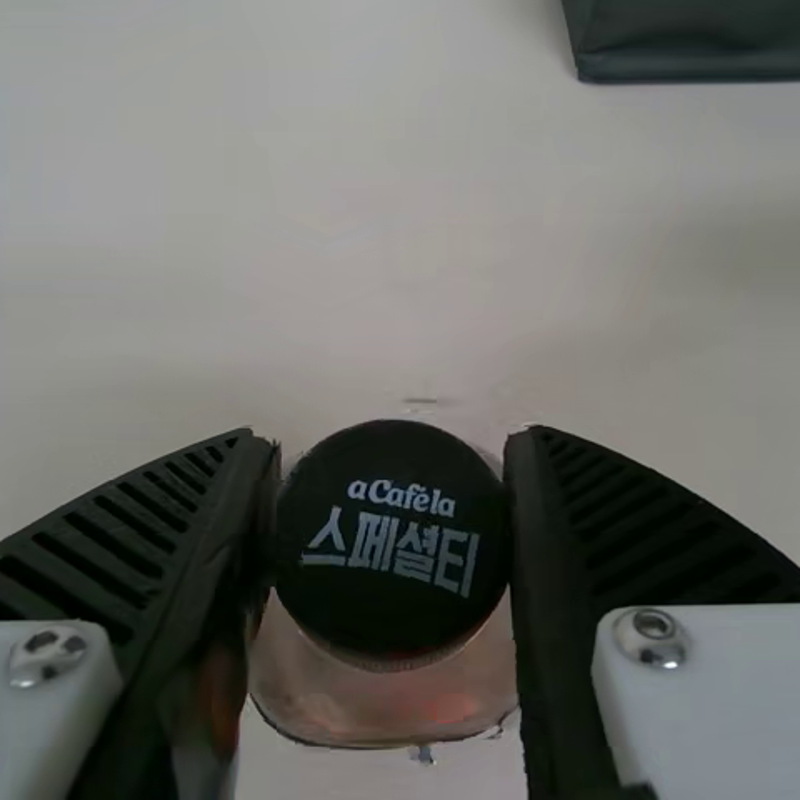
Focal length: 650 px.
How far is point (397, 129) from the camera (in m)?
0.350
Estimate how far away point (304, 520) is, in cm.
10.6
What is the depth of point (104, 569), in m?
0.084
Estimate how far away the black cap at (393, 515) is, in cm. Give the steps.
Actual size ≈ 3.9 cm
Edges: (393, 420), (393, 660)
Size in pixels = 660 − 420 = 240 px
Depth = focal length × actual size / size in pixels = 650 × 3.9 / 240 = 10.6 cm
